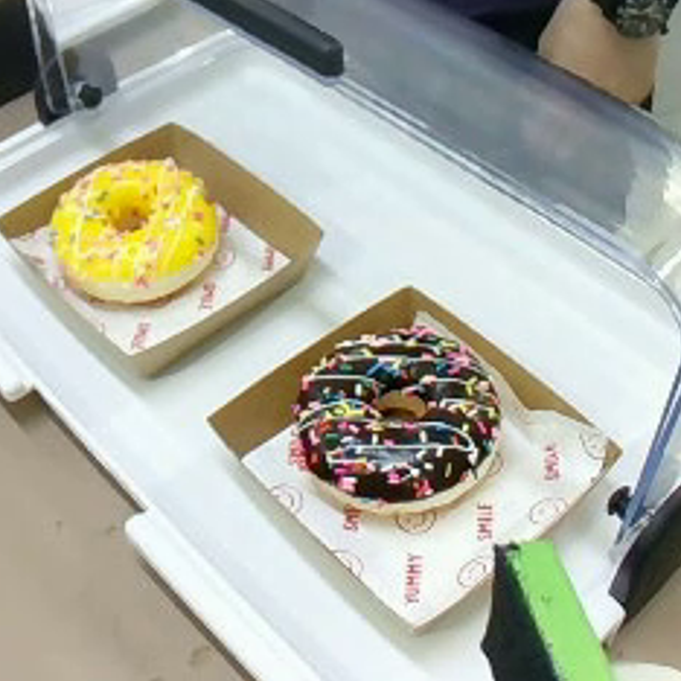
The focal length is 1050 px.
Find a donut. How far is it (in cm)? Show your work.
Pixel: (400, 408)
Endpoints: (295, 419), (499, 419)
Apparent span = 499 − 295 = 204 px
Physical span ≈ 9.1 cm
Depth = focal length × physical span / apparent span = 1050 × 9.1 / 204 = 46.8 cm
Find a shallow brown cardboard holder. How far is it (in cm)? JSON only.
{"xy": [231, 187], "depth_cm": 60.5}
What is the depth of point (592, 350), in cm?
52.4
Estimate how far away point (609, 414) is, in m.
0.494
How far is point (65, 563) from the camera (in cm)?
46.1
